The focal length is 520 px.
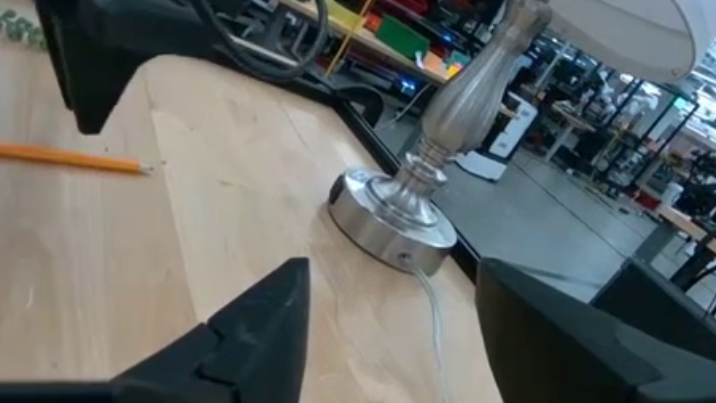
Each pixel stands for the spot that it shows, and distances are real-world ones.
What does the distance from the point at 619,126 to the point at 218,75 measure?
4972 mm

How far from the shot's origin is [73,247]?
0.28 metres

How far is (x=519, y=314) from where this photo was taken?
0.08 meters

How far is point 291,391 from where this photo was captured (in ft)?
0.28

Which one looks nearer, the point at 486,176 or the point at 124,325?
the point at 124,325

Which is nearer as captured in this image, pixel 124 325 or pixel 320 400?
pixel 124 325

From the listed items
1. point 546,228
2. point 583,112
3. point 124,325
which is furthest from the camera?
point 583,112

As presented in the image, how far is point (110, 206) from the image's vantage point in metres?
0.32

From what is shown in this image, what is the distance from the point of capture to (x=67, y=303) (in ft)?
0.81

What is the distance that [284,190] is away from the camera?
1.538 ft

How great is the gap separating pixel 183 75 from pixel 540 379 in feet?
1.87

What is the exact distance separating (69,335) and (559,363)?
0.755 feet

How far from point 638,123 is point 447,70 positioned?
293.6cm

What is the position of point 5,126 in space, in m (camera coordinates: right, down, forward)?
(-0.235, -0.050, 0.332)

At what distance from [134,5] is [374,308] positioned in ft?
0.85

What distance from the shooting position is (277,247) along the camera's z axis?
0.38m

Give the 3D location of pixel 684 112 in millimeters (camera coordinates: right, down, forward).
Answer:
(2977, -814, 4710)

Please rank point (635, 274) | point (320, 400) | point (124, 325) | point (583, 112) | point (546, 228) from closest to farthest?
point (124, 325), point (320, 400), point (635, 274), point (546, 228), point (583, 112)

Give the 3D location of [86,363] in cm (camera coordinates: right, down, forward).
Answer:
(-12.1, 7.2, 22.6)

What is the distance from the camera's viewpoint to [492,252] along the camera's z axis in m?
3.07

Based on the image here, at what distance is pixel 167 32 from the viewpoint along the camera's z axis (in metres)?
0.23

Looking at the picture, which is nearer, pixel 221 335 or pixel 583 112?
pixel 221 335

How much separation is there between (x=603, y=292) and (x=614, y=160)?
296.7cm
